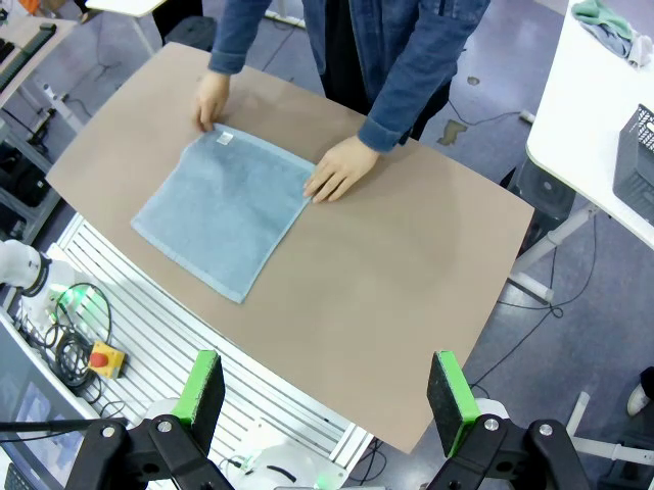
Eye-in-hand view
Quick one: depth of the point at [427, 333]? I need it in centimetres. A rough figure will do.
About 69 cm

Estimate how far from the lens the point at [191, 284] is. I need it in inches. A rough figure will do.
About 29 in

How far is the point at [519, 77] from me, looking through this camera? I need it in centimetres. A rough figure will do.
About 204 cm

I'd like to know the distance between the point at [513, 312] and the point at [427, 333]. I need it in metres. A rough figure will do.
About 1.11 m

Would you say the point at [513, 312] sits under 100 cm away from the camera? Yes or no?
No

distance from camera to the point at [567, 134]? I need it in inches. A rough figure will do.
About 33 in

